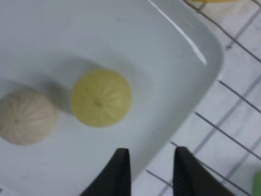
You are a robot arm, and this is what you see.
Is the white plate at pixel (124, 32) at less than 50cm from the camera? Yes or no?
Yes
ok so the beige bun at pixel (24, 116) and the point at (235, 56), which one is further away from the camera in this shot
The point at (235, 56) is further away.
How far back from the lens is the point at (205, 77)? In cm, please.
The camera is 23.6cm from the point at (205, 77).
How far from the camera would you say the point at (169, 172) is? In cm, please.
26.4cm, roughly.
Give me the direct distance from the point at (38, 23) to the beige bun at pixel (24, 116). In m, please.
Roughly 0.090m.
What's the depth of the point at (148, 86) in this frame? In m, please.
Close to 0.246m.
